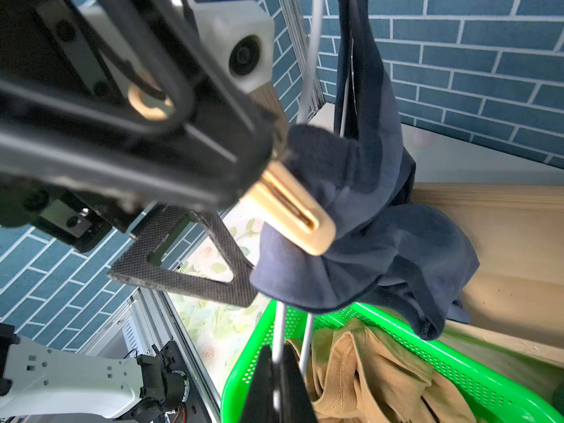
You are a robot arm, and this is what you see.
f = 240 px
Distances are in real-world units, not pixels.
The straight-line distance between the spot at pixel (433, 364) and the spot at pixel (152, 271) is 15.3 inches.
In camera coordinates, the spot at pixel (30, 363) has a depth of 9.5 inches.
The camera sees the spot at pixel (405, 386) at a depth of 12.2 inches.
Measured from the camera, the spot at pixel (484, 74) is 17.5 inches away.
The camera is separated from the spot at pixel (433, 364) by 13.1 inches.
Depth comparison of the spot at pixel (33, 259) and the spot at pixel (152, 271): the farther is the spot at pixel (33, 259).
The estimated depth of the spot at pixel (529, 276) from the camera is 15.0 inches.
